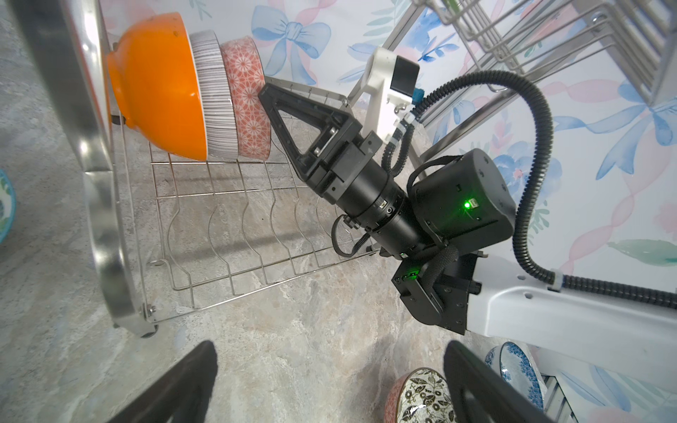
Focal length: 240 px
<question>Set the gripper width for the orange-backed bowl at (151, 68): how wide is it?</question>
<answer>Around 6.7 cm across.</answer>
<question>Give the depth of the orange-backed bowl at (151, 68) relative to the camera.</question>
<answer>Roughly 17.8 cm from the viewpoint.</answer>
